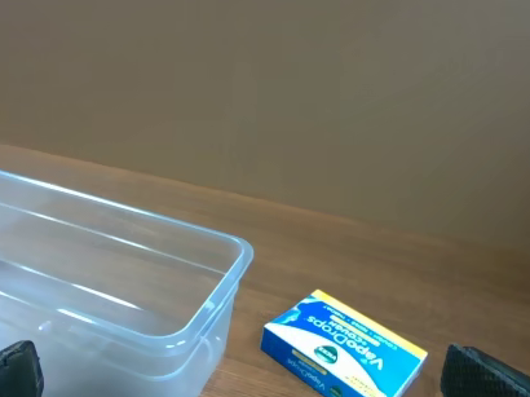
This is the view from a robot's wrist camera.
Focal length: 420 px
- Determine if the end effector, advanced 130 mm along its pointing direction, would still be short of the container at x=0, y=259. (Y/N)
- Y
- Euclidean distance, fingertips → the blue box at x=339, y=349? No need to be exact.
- 0.26 m
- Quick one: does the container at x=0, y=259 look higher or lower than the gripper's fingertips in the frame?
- higher
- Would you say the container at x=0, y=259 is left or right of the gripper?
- left
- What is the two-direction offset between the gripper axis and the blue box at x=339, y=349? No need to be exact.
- 0.07 m right, then 0.17 m down
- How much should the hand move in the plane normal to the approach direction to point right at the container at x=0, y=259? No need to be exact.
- 0.26 m left, then 0.15 m down
